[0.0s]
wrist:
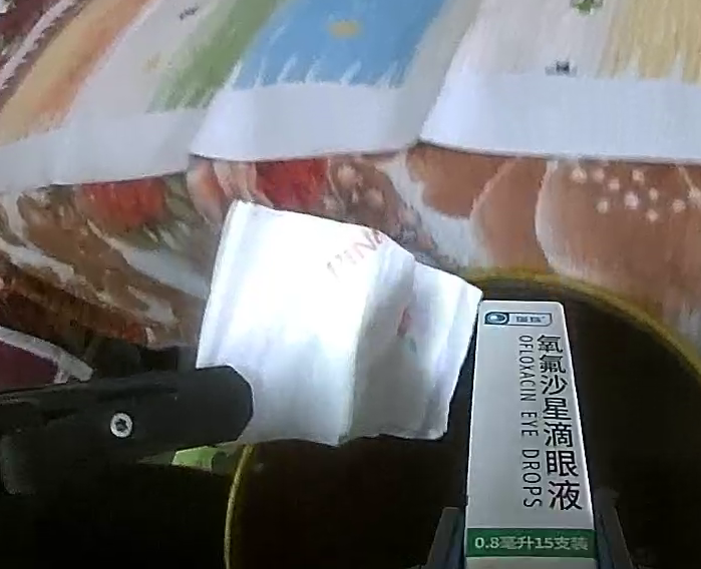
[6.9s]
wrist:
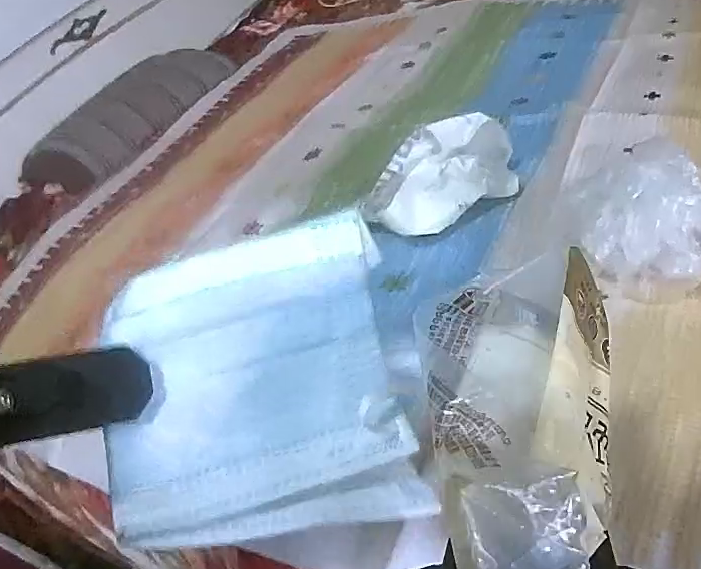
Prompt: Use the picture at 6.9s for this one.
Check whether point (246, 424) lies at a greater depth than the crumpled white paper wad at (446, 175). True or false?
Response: false

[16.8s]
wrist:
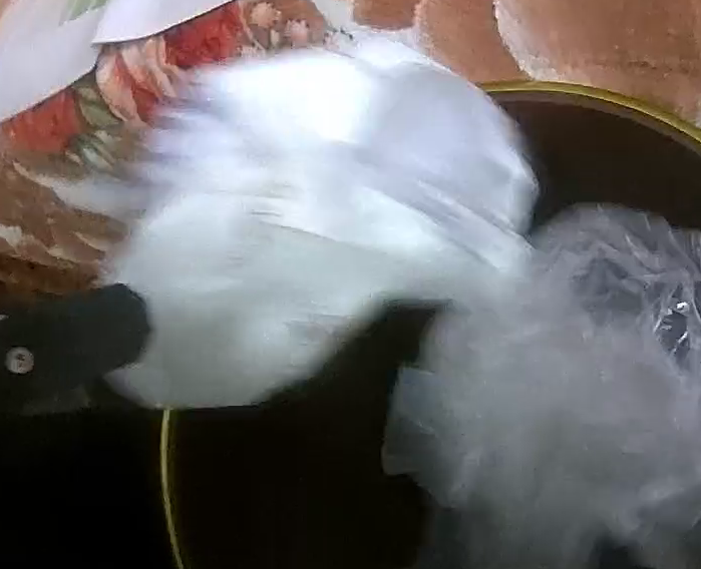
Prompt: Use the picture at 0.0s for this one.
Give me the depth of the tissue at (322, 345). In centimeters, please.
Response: around 16.5 cm

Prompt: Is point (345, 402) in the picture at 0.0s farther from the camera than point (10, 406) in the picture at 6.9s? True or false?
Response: true

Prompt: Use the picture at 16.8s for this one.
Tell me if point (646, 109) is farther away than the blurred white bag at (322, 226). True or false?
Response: true

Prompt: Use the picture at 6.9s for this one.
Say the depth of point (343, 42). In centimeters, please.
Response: around 97.9 cm

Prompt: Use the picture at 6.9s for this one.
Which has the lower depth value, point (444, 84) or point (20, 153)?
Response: point (444, 84)

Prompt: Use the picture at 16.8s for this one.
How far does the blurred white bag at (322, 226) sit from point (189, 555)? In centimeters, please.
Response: around 14.8 cm

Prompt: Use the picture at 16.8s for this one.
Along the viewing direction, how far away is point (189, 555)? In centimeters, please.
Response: around 21.5 cm

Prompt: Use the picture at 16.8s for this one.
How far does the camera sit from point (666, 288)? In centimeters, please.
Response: around 10.2 cm

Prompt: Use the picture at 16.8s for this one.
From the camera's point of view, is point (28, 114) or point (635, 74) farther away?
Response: point (28, 114)

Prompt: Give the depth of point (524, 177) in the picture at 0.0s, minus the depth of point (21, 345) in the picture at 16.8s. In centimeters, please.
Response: 13.8 cm

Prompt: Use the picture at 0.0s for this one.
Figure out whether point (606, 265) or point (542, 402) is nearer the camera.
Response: point (542, 402)

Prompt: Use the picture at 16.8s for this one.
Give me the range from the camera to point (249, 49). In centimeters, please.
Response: around 24.7 cm

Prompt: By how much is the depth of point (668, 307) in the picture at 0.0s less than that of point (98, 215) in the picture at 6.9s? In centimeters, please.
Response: 54.4 cm

